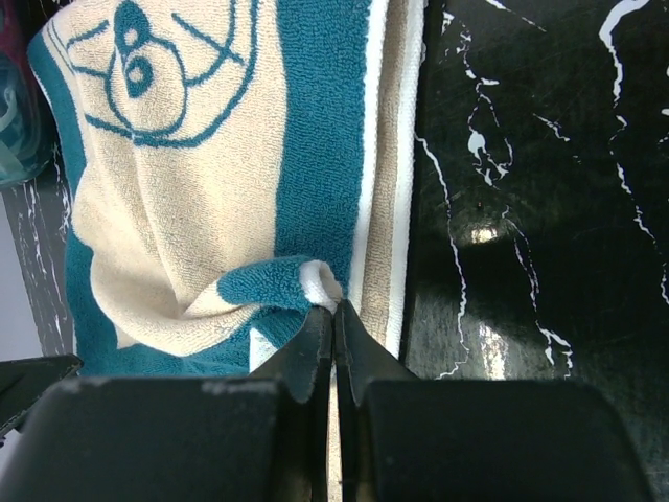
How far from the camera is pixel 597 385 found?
12.9 centimetres

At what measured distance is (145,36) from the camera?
0.227m

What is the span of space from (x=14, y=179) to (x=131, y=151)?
7.90 inches

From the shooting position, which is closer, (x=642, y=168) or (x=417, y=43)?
(x=642, y=168)

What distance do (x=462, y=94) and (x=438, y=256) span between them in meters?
0.058

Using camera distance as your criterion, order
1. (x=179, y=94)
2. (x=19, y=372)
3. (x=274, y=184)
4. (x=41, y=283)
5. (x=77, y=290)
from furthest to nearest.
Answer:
(x=41, y=283), (x=77, y=290), (x=19, y=372), (x=179, y=94), (x=274, y=184)

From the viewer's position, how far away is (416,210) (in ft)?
0.518

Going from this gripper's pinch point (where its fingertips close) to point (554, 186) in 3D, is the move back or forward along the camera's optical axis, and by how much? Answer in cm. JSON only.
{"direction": "back", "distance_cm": 2.4}

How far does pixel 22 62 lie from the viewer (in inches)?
13.45

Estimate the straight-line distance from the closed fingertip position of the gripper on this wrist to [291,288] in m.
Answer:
0.018

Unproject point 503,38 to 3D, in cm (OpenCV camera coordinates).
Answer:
(5.1, -6.8, 12.6)

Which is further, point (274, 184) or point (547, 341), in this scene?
point (274, 184)

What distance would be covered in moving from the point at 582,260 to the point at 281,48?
14.1cm

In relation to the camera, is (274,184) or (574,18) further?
(274,184)

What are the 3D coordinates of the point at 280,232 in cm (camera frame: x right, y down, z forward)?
(-2.8, -1.1, 19.8)

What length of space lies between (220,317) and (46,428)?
195 mm

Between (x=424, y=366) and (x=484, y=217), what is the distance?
67mm

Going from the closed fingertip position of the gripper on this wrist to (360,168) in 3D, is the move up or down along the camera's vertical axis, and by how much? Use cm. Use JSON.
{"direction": "up", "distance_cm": 5.4}

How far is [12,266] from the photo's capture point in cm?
58.9

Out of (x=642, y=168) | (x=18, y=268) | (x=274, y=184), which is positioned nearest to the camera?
(x=642, y=168)

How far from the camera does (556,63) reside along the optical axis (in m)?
0.119

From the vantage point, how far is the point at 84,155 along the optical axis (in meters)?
0.322

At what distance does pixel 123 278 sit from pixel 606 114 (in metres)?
0.316

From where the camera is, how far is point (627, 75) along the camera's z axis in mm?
109

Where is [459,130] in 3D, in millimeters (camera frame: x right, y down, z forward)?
(42, -43, 141)

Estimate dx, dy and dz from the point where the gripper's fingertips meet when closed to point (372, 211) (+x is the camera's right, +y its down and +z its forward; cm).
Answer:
(1.6, -3.7, 1.8)

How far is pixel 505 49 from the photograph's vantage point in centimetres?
12.7
